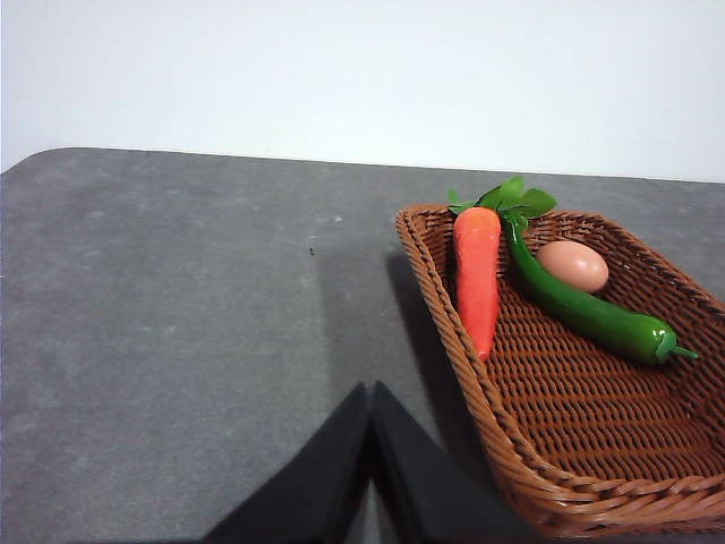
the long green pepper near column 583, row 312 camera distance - 37 cm
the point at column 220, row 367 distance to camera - 33 cm
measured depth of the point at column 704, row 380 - 32 cm
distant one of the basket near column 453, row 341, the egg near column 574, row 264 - the egg
